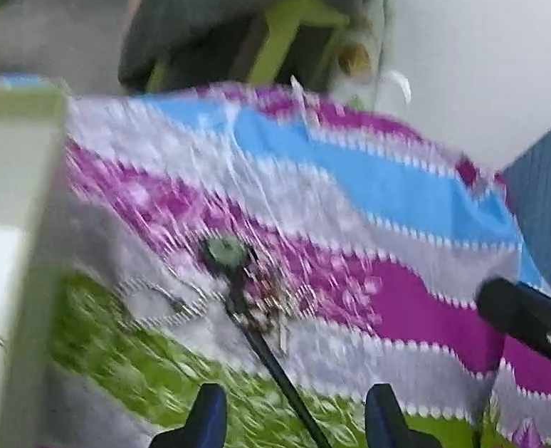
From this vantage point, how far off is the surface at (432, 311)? Approximately 0.313 metres.
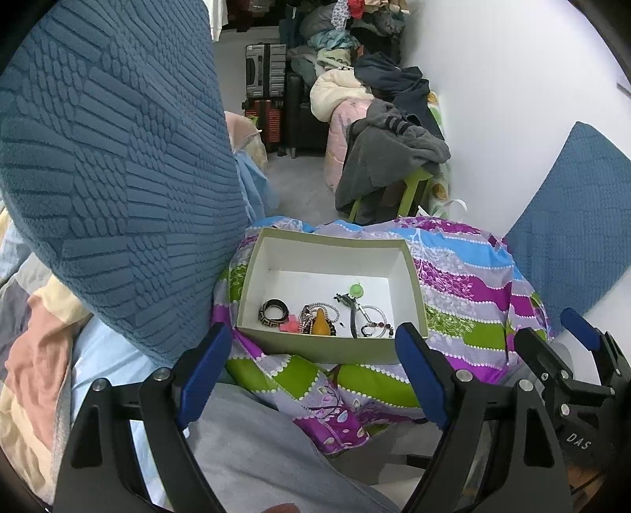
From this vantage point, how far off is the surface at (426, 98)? Approximately 0.892 metres.
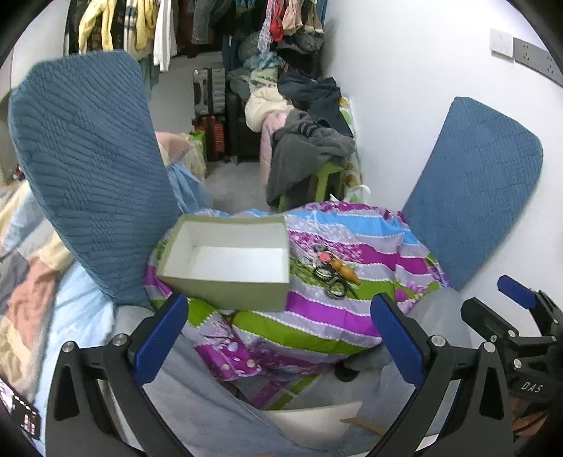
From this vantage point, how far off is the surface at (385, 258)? Approximately 0.545 metres.
